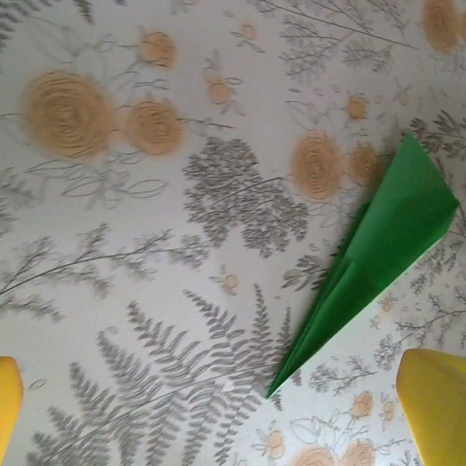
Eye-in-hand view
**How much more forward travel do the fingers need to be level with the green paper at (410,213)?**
17.3 centimetres

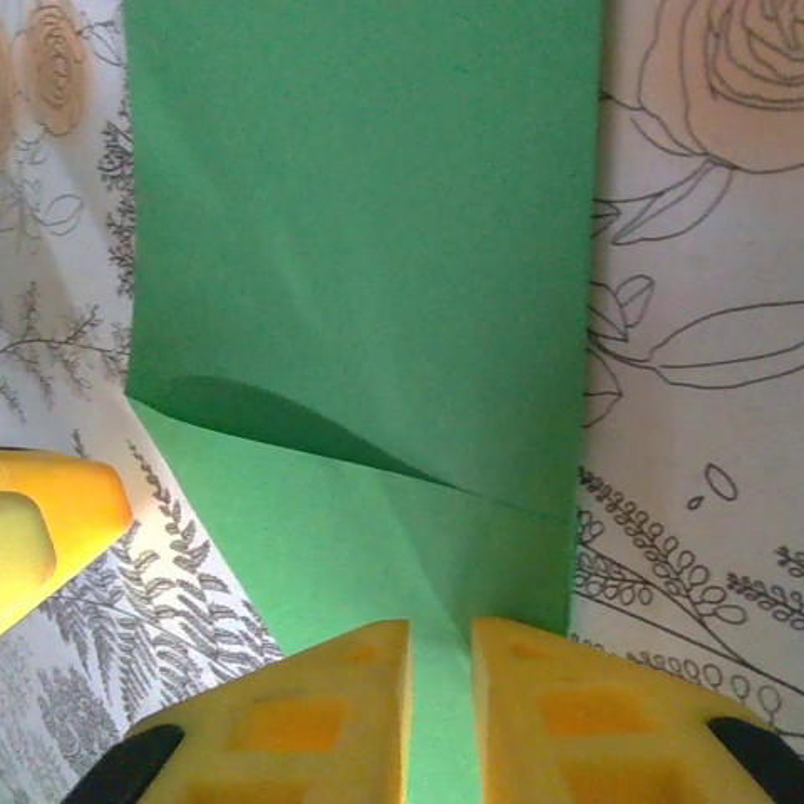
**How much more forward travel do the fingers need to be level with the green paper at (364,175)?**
2.9 centimetres

